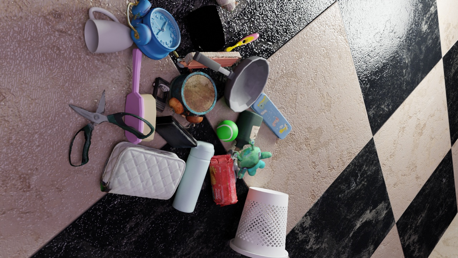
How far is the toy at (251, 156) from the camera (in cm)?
104.5
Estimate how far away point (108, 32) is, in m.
0.71
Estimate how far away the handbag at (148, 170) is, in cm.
86.1
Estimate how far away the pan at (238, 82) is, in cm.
89.3
